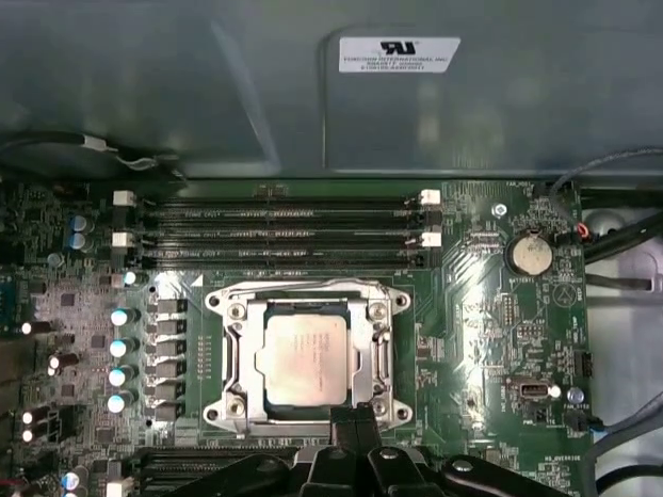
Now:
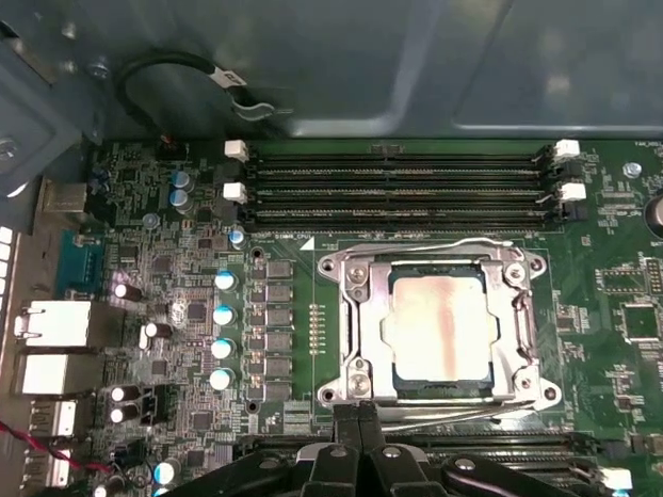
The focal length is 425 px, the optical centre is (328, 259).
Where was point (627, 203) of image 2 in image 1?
[491, 242]
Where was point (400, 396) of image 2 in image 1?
[271, 416]
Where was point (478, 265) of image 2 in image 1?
[345, 303]
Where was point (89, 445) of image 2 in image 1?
[9, 456]
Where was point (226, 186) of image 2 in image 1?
[114, 235]
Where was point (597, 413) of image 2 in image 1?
[443, 429]
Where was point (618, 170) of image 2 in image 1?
[487, 210]
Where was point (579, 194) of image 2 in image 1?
[435, 243]
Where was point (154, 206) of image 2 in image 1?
[58, 245]
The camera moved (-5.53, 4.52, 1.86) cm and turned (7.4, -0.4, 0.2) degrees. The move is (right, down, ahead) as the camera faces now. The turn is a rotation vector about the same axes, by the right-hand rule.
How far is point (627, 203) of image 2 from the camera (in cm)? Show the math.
In image 1: (491, 242)
Lens distortion: small
With the camera's turn undone = (491, 242) rotated by (-7.4, 0.4, -0.2) degrees = (495, 296)
Parallax in x = 495 − 627 = -132 px
Pixels from centre = 495 − 328 = 167 px
Depth = (focal length × move right − pixels from centre × move ahead) / parallax = (425 × (-5.53) − 167 × 1.86) / (-132) = (-2350.25 − 310.62) / (-132) = -2660.87 / (-132) = 20.2 cm
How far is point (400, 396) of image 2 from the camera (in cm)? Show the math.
In image 1: (271, 416)
Lens distortion: small
With the camera's turn undone = (271, 416) rotated by (-7.4, 0.4, -0.2) degrees = (271, 482)
Parallax in x = 271 − 400 = -129 px
Pixels from centre = 271 − 328 = -57 px
Depth = (focal length × move right − pixels from centre × move ahead) / parallax = (425 × (-5.53) − (-57) × 1.86) / (-129) = (-2350.25 − (-106.02)) / (-129) = -2244.23 / (-129) = 17.4 cm
